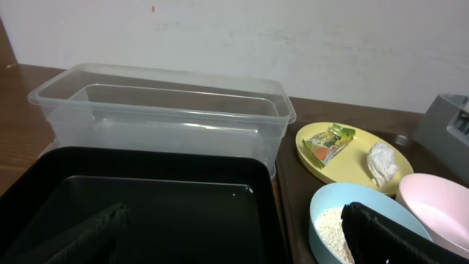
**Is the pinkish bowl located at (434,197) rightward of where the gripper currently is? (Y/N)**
Y.

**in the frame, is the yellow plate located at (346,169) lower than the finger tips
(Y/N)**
N.

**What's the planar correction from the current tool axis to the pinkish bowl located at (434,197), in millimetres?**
right by 262, down by 142

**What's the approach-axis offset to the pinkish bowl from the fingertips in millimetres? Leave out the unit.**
172

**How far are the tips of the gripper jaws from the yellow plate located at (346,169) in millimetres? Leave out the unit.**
334

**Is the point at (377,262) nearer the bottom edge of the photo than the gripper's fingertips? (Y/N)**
Y.

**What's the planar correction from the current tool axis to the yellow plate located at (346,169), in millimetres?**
right by 175, down by 147

